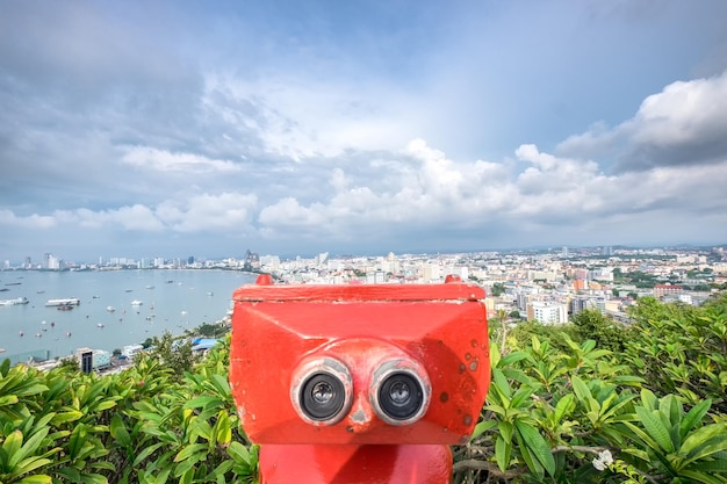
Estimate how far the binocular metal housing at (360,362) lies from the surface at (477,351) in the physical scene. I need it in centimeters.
11.2
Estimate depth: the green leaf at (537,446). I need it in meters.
0.599
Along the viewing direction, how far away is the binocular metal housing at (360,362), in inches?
13.6
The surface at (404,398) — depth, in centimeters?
33.9
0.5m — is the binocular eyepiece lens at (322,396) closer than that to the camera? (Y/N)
Y.
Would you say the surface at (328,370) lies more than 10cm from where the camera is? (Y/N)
Y.
